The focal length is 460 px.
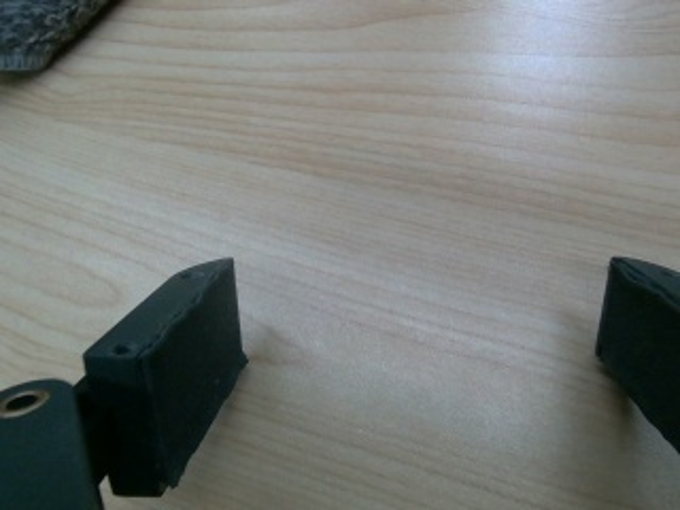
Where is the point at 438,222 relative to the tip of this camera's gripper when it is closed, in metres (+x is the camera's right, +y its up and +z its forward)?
(0.007, 0.015, 0.007)

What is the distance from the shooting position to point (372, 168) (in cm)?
12.9

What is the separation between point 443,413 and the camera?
0.10 m

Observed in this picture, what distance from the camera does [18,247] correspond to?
0.13m

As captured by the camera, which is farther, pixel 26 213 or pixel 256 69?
pixel 256 69

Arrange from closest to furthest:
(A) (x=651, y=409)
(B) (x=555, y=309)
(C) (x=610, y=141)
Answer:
(A) (x=651, y=409) → (B) (x=555, y=309) → (C) (x=610, y=141)

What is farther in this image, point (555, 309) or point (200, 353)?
point (555, 309)

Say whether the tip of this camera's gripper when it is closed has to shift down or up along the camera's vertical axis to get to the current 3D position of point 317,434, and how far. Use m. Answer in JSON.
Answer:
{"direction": "down", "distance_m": 0.031}

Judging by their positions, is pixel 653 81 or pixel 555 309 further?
pixel 653 81

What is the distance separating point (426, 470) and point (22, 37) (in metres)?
0.17

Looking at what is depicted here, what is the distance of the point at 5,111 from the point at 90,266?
7.3 cm

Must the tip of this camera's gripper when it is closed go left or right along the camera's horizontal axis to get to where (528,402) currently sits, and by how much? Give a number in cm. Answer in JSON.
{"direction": "right", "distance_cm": 2.1}

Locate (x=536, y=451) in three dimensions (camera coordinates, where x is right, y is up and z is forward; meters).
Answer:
(0.039, -0.039, 0.089)

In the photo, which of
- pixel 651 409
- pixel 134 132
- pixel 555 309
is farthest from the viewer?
pixel 134 132

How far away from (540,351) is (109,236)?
11.2 cm

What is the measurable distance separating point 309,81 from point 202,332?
3.99 inches

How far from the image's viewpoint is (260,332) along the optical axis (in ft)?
0.36

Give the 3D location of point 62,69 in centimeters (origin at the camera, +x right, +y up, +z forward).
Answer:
(-9.3, 6.3, 16.4)

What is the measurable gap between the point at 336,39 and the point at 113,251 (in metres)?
0.10

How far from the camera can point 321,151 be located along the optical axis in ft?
0.44

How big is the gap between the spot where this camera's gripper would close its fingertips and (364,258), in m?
0.01

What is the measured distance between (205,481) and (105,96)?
0.12m

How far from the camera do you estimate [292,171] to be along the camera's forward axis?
132 mm

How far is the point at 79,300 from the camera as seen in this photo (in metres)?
0.12

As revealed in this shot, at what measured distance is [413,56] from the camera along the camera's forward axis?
0.494 ft

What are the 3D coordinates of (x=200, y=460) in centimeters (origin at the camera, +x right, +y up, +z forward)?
(-2.8, -4.2, 9.7)

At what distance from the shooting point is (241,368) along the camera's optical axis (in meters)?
0.10
